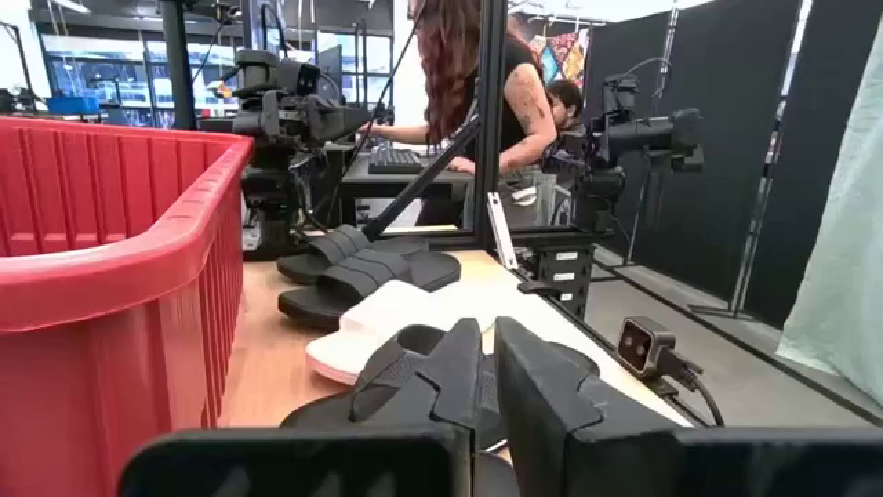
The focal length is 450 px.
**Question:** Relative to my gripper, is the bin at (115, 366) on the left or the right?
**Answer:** left

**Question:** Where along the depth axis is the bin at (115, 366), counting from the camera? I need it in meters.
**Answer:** 0.149

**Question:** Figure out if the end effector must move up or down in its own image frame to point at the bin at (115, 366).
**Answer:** down

